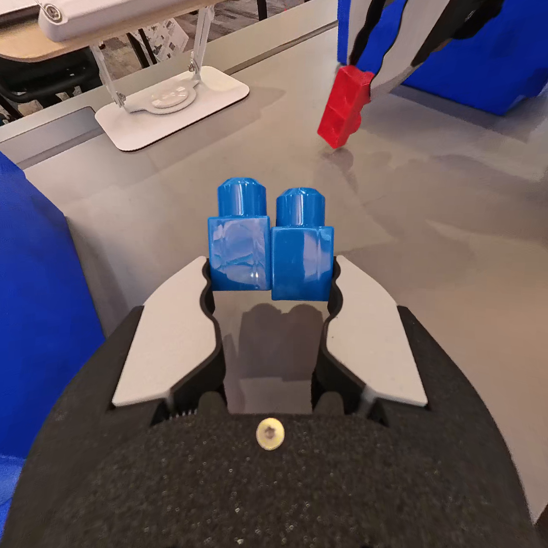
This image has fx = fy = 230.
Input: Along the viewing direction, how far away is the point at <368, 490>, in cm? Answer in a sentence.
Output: The point at <368, 490> appears at a camera distance of 4.1 centimetres.
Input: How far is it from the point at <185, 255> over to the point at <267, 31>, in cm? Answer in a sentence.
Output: The point at <185, 255> and the point at <267, 31> are 57.8 centimetres apart.
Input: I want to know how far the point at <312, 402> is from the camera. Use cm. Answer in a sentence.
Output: The z-distance from the camera to the point at <312, 402> is 15.3 centimetres.
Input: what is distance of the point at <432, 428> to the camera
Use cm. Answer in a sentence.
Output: The distance between the lens and the point at <432, 428> is 5.3 centimetres.
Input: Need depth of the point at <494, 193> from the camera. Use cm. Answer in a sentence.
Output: Looking through the camera, the point at <494, 193> is about 22.2 centimetres away.
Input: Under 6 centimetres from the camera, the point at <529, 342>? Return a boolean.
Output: False
